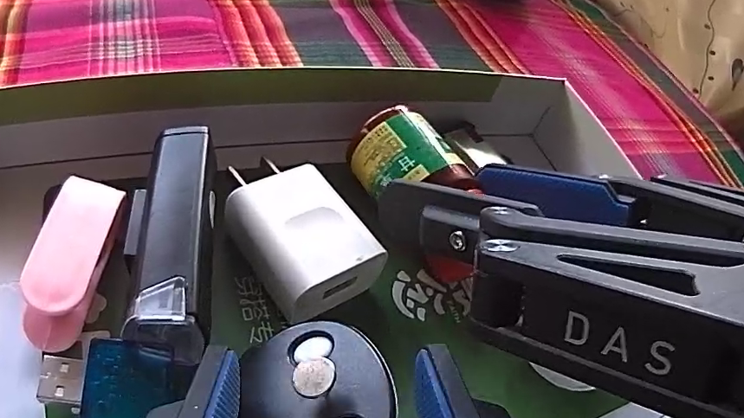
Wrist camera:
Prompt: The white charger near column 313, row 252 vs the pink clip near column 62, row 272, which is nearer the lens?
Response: pink clip

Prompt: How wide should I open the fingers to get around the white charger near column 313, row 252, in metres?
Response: 0.03

